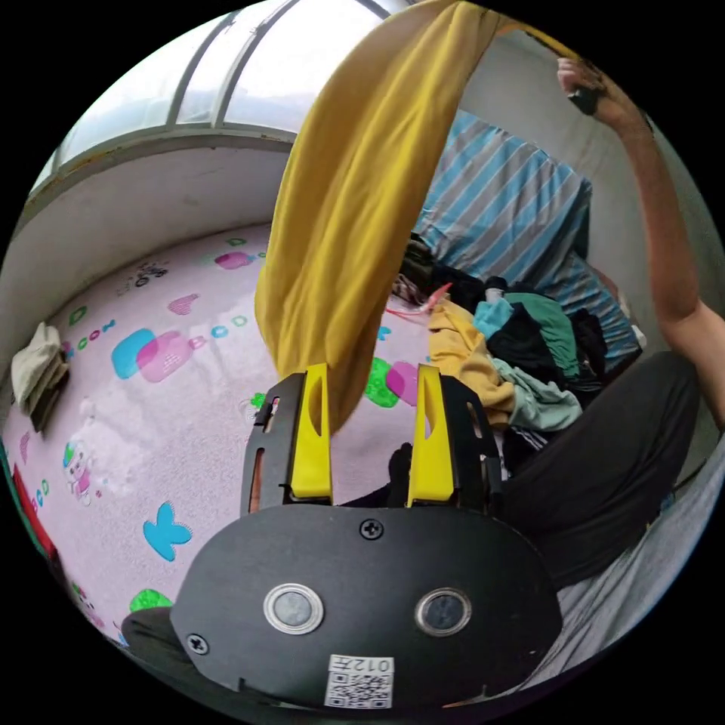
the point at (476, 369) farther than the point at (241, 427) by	24.3cm
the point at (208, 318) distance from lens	53.8cm
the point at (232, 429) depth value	39.2cm
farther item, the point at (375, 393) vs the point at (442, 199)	The point at (442, 199)
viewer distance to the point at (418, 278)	100.8cm
